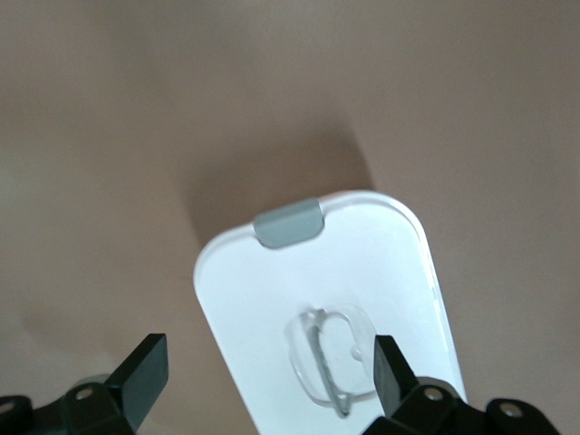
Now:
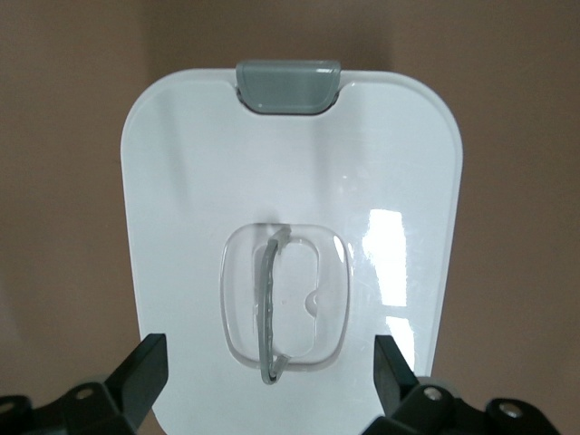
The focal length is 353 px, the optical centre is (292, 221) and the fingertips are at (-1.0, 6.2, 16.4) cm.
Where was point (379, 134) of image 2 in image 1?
[360, 236]
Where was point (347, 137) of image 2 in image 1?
[339, 244]
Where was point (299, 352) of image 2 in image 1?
[359, 387]
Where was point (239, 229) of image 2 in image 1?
[289, 321]
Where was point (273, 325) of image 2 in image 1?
[333, 375]
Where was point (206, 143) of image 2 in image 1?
[249, 277]
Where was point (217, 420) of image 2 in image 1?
out of view
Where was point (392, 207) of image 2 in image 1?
[386, 277]
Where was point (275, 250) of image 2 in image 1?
[318, 327]
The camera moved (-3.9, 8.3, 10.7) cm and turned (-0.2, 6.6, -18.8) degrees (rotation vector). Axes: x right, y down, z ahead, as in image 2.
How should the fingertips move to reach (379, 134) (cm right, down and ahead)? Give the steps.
In image 1: (360, 236)
Lens distortion: small
Without the rotation = (360, 236) rotated by (0.2, -6.6, 18.8) degrees = (311, 249)
Parallax in y = 249 - 134 = 115 px
Pixels from centre = 249 - 221 = 28 px
Depth = (focal length * move down - pixels from centre * move ahead) / parallax = (353 * 8.3 - 28 * 10.7) / 115 = (2929.9 - 299.6) / 115 = 2630.3 / 115 = 22.9 cm
Right of the camera = (x - centre x) * depth / focal length = (379 - 292) * 22.9 / 353 = 5.6 cm
Down from the camera = (y - centre y) * depth / focal length = (134 - 221) * 22.9 / 353 = -5.6 cm
From the fingertips = (right, down, depth) - fingertips = (5.6, -5.6, 22.9) - (-1.0, 6.2, 16.4) = (6.6, -11.8, 6.5) cm
If I closed now, would that point be between the fingertips? no
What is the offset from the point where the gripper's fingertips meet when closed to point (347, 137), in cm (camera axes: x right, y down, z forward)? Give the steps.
In image 1: (339, 244)
Lens distortion: small
Without the rotation = (339, 244) rotated by (0.2, -6.6, 18.8) degrees = (289, 250)
Parallax in y = 250 - 137 = 113 px
Pixels from centre = 250 - 221 = 29 px
Depth = (focal length * move down - pixels from centre * move ahead) / parallax = (353 * 8.3 - 29 * 10.7) / 113 = (2929.9 - 310.3) / 113 = 2619.6 / 113 = 23.2 cm
Right of the camera = (x - centre x) * depth / focal length = (347 - 292) * 23.2 / 353 = 3.6 cm
Down from the camera = (y - centre y) * depth / focal length = (137 - 221) * 23.2 / 353 = -5.5 cm
From the fingertips = (right, down, depth) - fingertips = (3.6, -5.5, 23.2) - (-1.0, 6.2, 16.4) = (4.6, -11.7, 6.8) cm
If I closed now, would that point be between the fingertips? no
